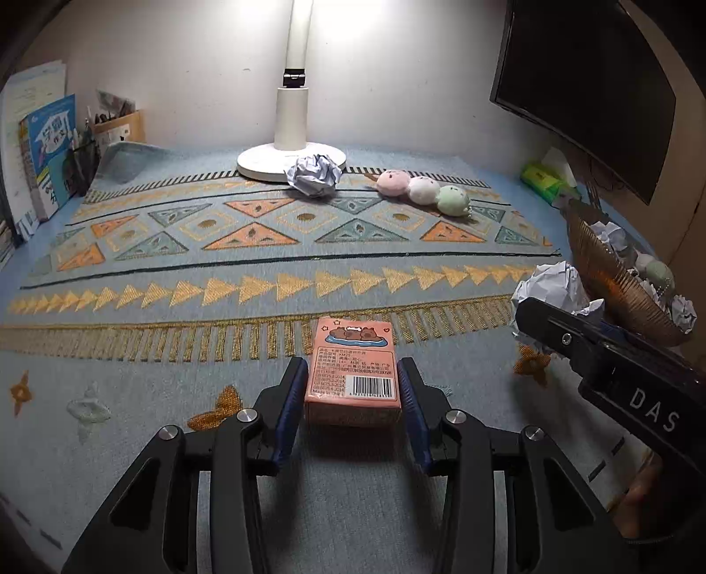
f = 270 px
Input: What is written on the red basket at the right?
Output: The basket at the right isn't red; it is brownish, and no writing can be seen on it.
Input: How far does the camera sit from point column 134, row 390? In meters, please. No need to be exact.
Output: Approximately 0.11 metres.
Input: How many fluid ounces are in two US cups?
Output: 16 fluid ounces
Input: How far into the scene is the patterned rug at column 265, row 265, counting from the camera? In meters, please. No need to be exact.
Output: Approximately 0.20 metres.
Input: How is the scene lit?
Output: It is brightest on the wall near the lamp at the top, and the corners are darker.
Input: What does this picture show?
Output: A black gripper holds a small printed box over a desk covered with a patterned cloth, with a lamp, a screen, crumpled paper and other items around it.
